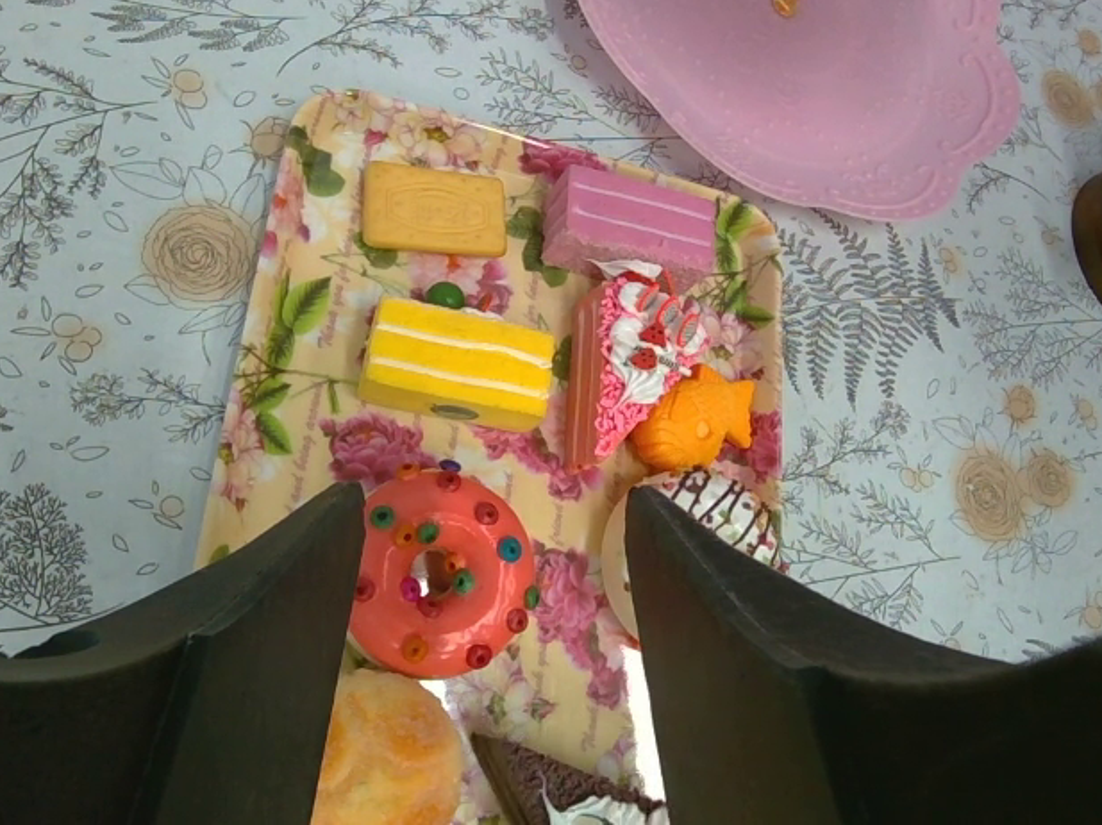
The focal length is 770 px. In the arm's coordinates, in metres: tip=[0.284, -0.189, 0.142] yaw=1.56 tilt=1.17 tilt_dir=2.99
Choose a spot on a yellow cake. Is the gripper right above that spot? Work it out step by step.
Yellow cake: pixel (458, 365)
Spot straight below the gripper: (403, 545)
Gap right in the picture ≈ 0.016 m
Gap up in the picture ≈ 0.061 m
Picture right, in the arm's axes = (cos(yaw), sin(yaw)) = (cos(1.56), sin(1.56)) = (0.011, 1.000)
Picture up, in the arm's axes = (-sin(yaw), cos(yaw)) = (-1.000, 0.011)
Move = gap right × picture right + gap up × picture up = 0.016 × (0.011, 1.000) + 0.061 × (-1.000, 0.011) = (-0.061, 0.017) m
New position = tip + move = (0.284, -0.189) + (-0.061, 0.017) = (0.223, -0.172) m
Length of the move = √((-0.061)² + 0.017²) = 0.063 m
Lined up (within 0.02 m)? 0.063 ≥ 0.02, so no
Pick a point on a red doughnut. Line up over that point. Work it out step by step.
Red doughnut: pixel (438, 633)
Spot straight below the gripper: (403, 545)
Gap right in the picture ≈ 0.012 m
Gap up in the picture ≈ -0.027 m
Picture right, in the arm's axes = (cos(yaw), sin(yaw)) = (cos(1.56), sin(1.56)) = (0.011, 1.000)
Picture up, in the arm's axes = (-sin(yaw), cos(yaw)) = (-1.000, 0.011)
Move = gap right × picture right + gap up × picture up = 0.012 × (0.011, 1.000) + (-0.027) × (-1.000, 0.011) = (0.027, 0.012) m
New position = tip + move = (0.284, -0.189) + (0.027, 0.012) = (0.311, -0.177) m
Length of the move = √(0.027² + 0.012²) = 0.030 m
Lined up before the move (within 0.02 m)? 0.030 ≥ 0.02, so no
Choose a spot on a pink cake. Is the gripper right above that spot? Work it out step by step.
Pink cake: pixel (622, 218)
Spot straight below the gripper: (403, 545)
Gap right in the picture ≈ 0.082 m
Gap up in the picture ≈ 0.129 m
Picture right, in the arm's axes = (cos(yaw), sin(yaw)) = (cos(1.56), sin(1.56)) = (0.011, 1.000)
Picture up, in the arm's axes = (-sin(yaw), cos(yaw)) = (-1.000, 0.011)
Move = gap right × picture right + gap up × picture up = 0.082 × (0.011, 1.000) + 0.129 × (-1.000, 0.011) = (-0.128, 0.083) m
New position = tip + move = (0.284, -0.189) + (-0.128, 0.083) = (0.156, -0.106) m
Length of the move = √((-0.128)² + 0.083²) = 0.153 m
Lined up (within 0.02 m)? 0.153 ≥ 0.02, so no
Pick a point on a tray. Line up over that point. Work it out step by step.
Tray: pixel (306, 440)
Spot straight below the gripper: (403, 545)
Gap right in the picture ≈ -0.030 m
Gap up in the picture ≈ 0.039 m
Picture right, in the arm's axes = (cos(yaw), sin(yaw)) = (cos(1.56), sin(1.56)) = (0.011, 1.000)
Picture up, in the arm's axes = (-sin(yaw), cos(yaw)) = (-1.000, 0.011)
Move = gap right × picture right + gap up × picture up = -0.030 × (0.011, 1.000) + 0.039 × (-1.000, 0.011) = (-0.039, -0.030) m
New position = tip + move = (0.284, -0.189) + (-0.039, -0.030) = (0.245, -0.219) m
Length of the move = √((-0.039)² + (-0.030)²) = 0.049 m
Lined up before the move (within 0.02 m)? 0.049 ≥ 0.02, so no
